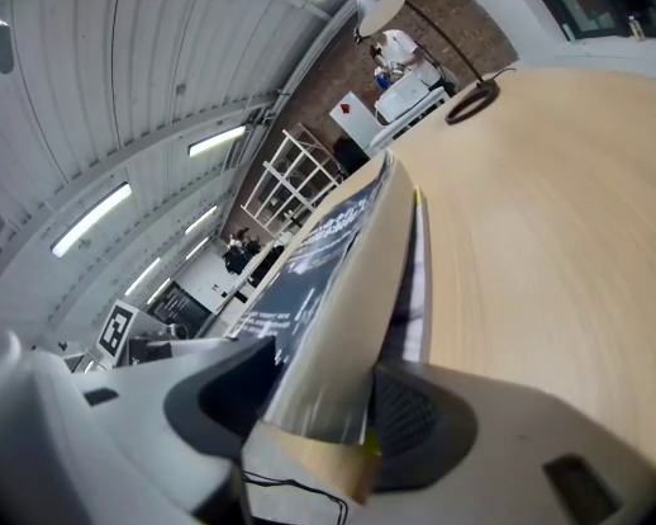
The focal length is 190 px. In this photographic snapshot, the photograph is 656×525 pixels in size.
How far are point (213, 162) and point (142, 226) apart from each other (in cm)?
205.2

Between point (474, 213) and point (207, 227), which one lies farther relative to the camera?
point (207, 227)

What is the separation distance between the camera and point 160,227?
11.702ft

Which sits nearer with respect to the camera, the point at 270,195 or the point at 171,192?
the point at 171,192

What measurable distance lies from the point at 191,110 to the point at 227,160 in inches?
77.28

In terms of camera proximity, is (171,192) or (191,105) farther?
(171,192)

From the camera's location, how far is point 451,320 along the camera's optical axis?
11.6 centimetres

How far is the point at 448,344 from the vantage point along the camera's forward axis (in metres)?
0.107

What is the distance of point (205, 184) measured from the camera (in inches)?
146.53

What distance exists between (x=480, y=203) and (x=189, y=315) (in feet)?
28.945

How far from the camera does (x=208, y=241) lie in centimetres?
561.6

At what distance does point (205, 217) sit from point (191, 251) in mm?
1249

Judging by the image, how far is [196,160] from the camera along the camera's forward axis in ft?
9.726

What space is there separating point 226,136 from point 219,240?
13.766ft

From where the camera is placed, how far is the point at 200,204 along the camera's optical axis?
4.719 metres

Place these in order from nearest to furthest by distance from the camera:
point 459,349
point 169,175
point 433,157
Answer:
point 459,349 → point 433,157 → point 169,175

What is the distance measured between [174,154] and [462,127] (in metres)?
3.657

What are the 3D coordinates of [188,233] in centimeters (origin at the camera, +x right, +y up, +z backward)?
(-428.4, 83.6, -497.3)

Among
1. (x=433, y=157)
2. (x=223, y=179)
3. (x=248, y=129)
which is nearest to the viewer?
(x=433, y=157)

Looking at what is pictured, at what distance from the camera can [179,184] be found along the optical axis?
120.59 inches

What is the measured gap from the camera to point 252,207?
527.9 cm

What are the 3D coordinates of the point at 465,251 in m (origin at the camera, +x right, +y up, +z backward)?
(0.113, 0.008, -0.139)

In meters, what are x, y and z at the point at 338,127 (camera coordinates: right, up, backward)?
(0.237, 2.675, -3.278)
